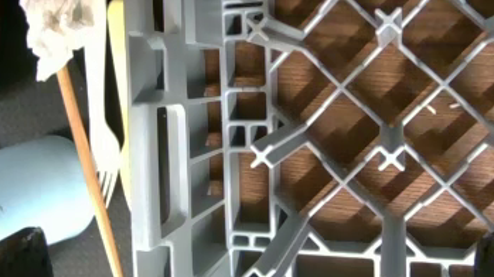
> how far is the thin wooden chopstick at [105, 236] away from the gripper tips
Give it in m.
Roughly 0.242 m.
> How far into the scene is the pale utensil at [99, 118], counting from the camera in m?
Roughly 0.302 m.
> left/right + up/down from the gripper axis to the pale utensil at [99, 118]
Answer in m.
Left by 0.109 m; down by 0.073 m.
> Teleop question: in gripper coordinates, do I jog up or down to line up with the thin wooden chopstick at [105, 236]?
Down.
